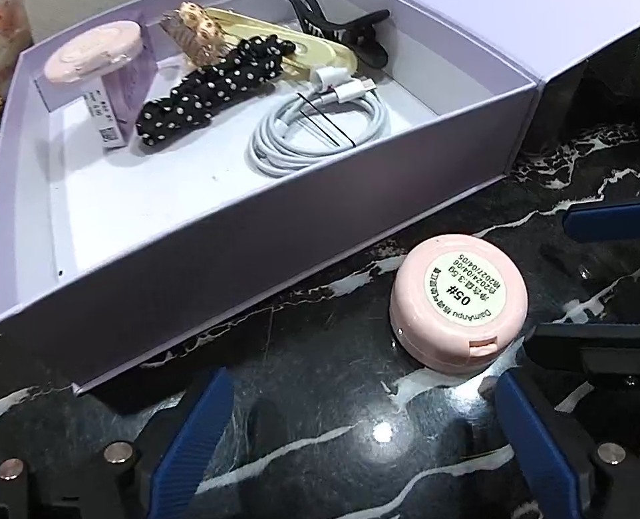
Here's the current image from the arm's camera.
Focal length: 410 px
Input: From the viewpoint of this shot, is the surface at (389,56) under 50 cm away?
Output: yes
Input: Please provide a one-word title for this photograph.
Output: Accessories
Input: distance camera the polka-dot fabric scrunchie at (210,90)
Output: 19.9 cm
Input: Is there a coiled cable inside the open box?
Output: Yes, a coiled cable lies inside the open box.
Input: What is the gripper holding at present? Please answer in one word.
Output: Nothing
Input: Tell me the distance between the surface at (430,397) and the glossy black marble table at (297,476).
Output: 5.3 cm
